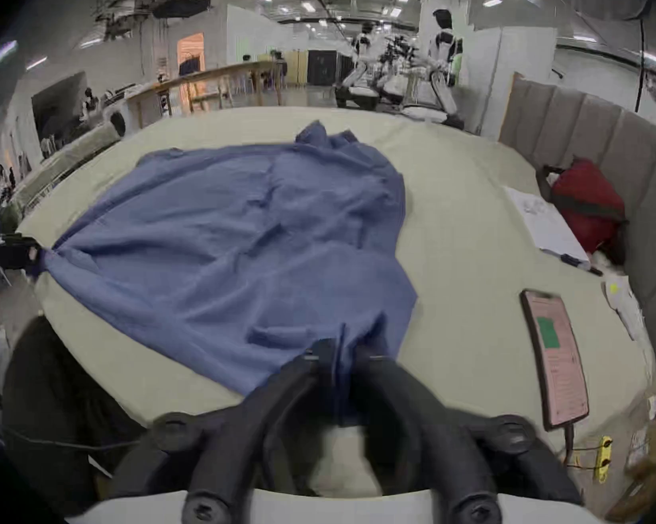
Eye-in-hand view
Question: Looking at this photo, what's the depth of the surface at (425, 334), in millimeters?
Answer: about 178 millimeters

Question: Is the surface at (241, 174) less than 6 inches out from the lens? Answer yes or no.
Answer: no

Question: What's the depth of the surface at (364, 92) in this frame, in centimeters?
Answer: about 289.8 centimeters

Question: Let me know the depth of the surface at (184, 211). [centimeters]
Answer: about 29.3 centimeters

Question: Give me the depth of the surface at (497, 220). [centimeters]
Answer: about 29.4 centimeters

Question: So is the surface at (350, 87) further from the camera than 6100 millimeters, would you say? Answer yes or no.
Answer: no

